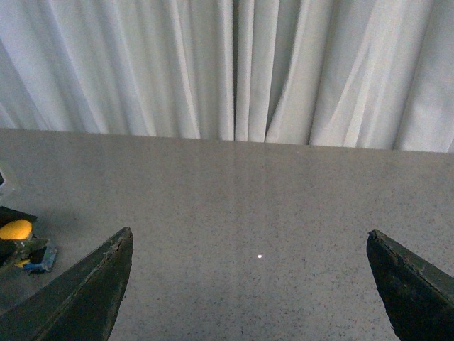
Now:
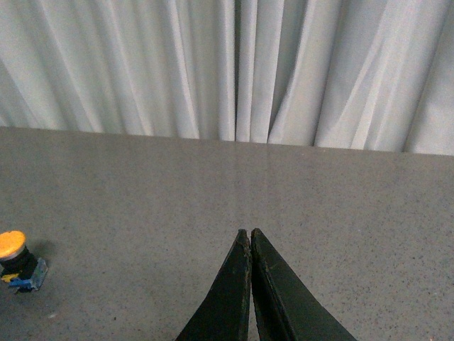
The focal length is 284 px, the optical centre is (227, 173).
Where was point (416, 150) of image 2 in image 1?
[404, 148]
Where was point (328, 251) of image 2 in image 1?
[320, 238]
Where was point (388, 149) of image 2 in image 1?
[378, 147]
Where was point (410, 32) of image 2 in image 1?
[395, 37]
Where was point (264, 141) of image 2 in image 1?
[262, 141]
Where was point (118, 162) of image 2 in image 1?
[124, 160]
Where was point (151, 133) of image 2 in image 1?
[155, 134]
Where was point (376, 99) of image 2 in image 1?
[366, 99]
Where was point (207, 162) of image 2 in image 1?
[208, 159]
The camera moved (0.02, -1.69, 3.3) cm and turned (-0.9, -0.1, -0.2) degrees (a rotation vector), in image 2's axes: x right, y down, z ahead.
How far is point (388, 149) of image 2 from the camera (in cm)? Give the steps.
Match in image 1: (378, 147)
Lens distortion: small
Corrected for the turn = (378, 147) rotated by (0.9, 0.1, 0.2) degrees = (379, 143)
Shift in x = 379 − 388 = -9 px, too small to triangulate
Depth ≈ 60.8 cm
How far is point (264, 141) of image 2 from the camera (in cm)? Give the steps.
Match in image 1: (262, 141)
Lens distortion: small
Corrected for the turn = (262, 141) rotated by (0.9, 0.1, 0.2) degrees = (263, 137)
Shift in y = 137 − 141 = -4 px, too small to triangulate
Depth ≈ 63.0 cm
